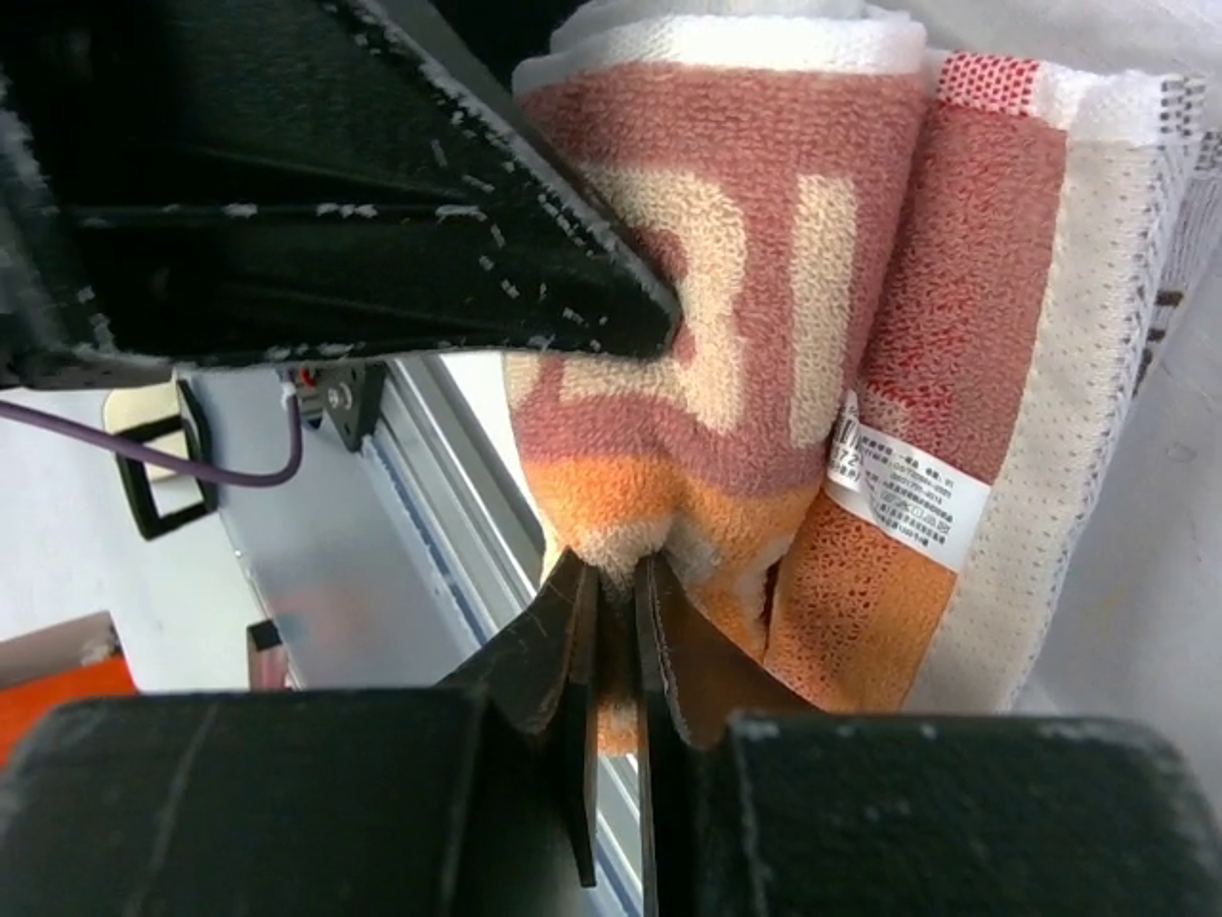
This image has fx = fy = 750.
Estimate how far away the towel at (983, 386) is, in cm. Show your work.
Real span ≈ 3.6 cm
Endpoints: (869, 352), (1120, 427)
Apparent span = √((1120 − 869)² + (427 − 352)²) = 262 px
Distance from the camera = focal length × real span / apparent span = 750 × 3.6 / 262 = 10.3 cm
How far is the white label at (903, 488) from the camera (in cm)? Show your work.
Real span ≈ 2.6 cm
Endpoints: (833, 439), (971, 536)
Apparent span = √((971 − 833)² + (536 − 439)²) = 169 px
Distance from the camera = focal length × real span / apparent span = 750 × 2.6 / 169 = 11.5 cm
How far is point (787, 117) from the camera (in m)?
0.099
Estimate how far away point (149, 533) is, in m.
1.301
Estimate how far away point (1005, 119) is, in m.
0.101
